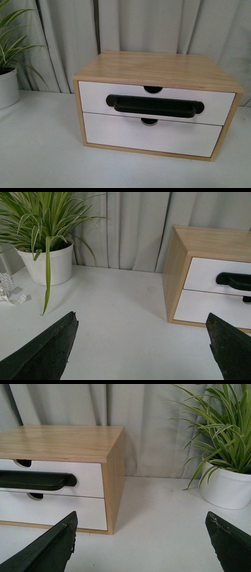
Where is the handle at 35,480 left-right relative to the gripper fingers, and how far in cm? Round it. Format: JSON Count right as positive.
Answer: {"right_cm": -18}
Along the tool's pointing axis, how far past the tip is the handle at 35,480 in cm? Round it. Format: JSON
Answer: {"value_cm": 18}
